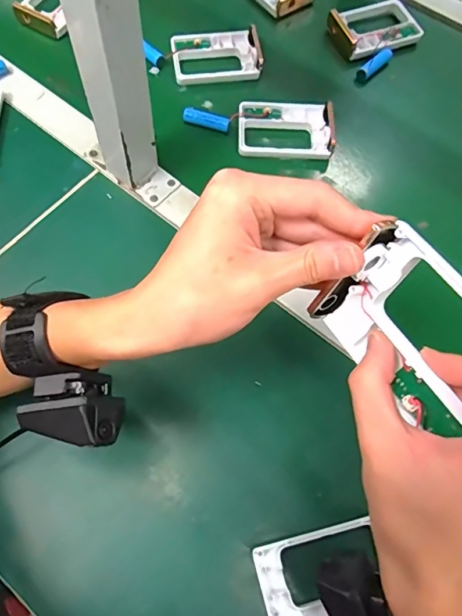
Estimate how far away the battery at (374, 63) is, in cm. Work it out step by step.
Edges: (355, 80), (392, 51)
Actual size ≈ 5.5 cm
Apparent size = sqrt((392 - 355)^2 + (80 - 51)^2) = 47 px
Focal length ≈ 460 px
Depth = focal length * actual size / apparent size = 460 * 5.5 / 47 = 53.8 cm
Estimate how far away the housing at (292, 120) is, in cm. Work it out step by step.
Edges: (238, 132), (335, 132)
Actual size ≈ 10.3 cm
Apparent size = 335 - 238 = 97 px
Depth = focal length * actual size / apparent size = 460 * 10.3 / 97 = 48.8 cm
